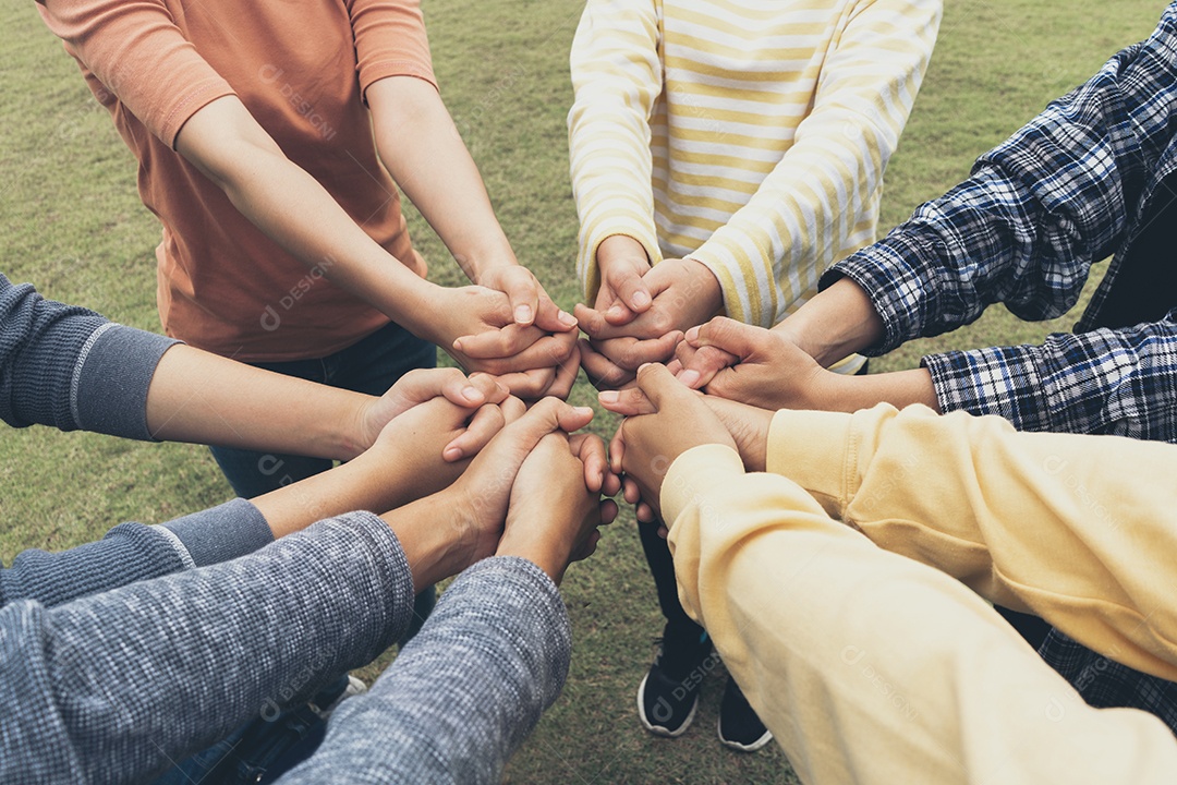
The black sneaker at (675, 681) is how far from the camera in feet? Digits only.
5.3
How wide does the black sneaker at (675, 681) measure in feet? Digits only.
0.3
